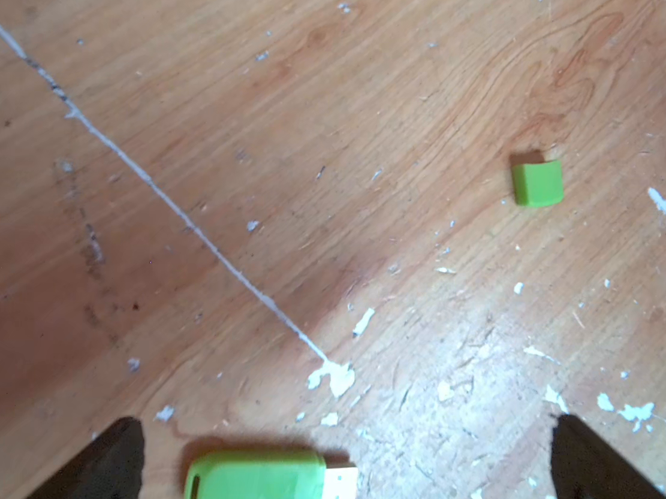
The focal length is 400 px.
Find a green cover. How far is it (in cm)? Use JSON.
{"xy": [539, 184], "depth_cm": 16.2}
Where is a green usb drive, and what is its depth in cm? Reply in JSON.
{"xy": [243, 486], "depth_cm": 12.7}
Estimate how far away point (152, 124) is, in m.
0.129
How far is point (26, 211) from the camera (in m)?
0.119
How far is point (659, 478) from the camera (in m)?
0.183
